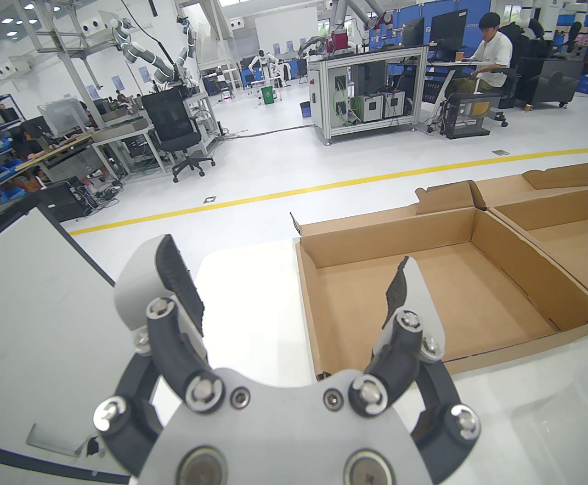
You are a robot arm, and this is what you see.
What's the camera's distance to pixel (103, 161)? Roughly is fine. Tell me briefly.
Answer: Maybe 3.1 m.
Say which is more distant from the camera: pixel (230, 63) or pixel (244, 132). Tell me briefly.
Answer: pixel (230, 63)
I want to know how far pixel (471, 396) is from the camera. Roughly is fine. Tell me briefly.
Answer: Maybe 0.2 m.
